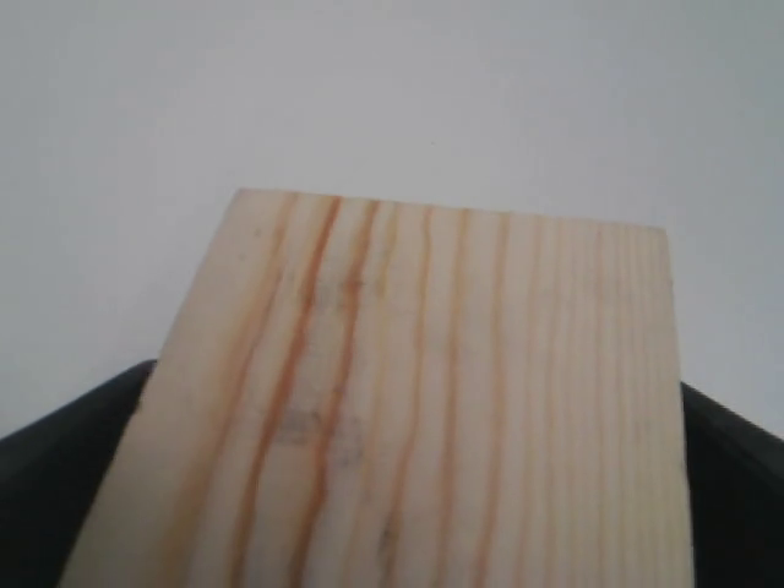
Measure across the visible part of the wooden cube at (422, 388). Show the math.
Real size ≈ 7.9 cm
Edge pixels: (145, 388), (679, 388)
Apparent size = 679 - 145 = 534 px
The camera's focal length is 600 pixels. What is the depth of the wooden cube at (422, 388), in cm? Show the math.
Depth = focal length × real size / apparent size = 600 × 7.9 / 534 = 8.9 cm
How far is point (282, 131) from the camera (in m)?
0.241
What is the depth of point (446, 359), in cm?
9.2
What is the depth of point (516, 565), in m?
0.076
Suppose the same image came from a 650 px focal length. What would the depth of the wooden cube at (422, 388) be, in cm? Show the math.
Depth = focal length × real size / apparent size = 650 × 7.9 / 534 = 9.6 cm
